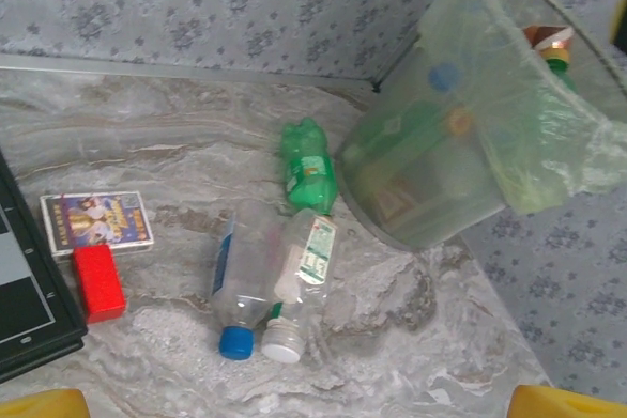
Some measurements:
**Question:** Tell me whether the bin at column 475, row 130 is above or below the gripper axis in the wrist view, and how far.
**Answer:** Up 0.3 centimeters.

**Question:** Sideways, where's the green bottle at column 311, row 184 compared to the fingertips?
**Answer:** Right 2.0 centimeters.

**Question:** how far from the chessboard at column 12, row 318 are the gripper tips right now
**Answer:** 28.3 centimeters.

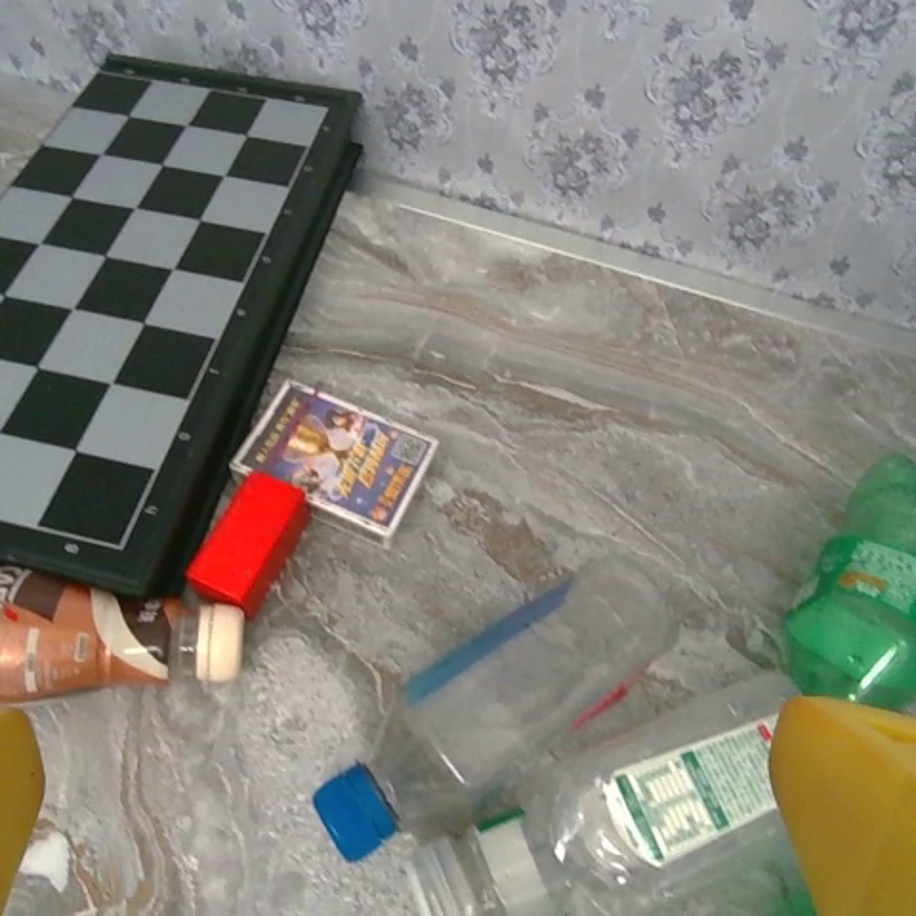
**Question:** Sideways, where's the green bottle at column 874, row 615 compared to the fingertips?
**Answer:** Right 19.2 centimeters.

